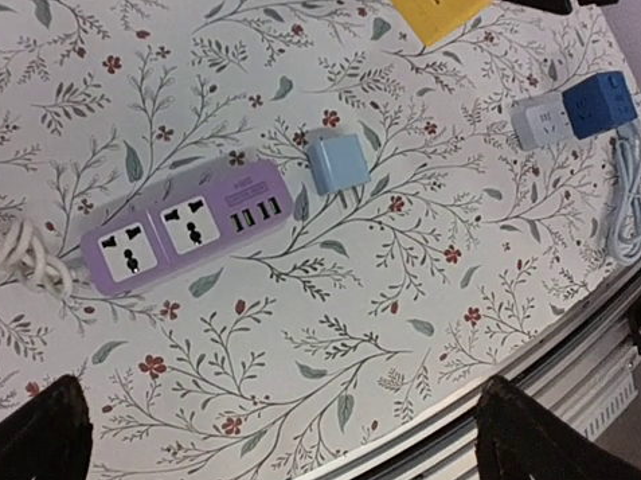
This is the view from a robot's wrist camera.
<question>Fingertips to the purple power strip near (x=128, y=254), what's the distance? A rough figure will do.</question>
<answer>~24 centimetres</answer>
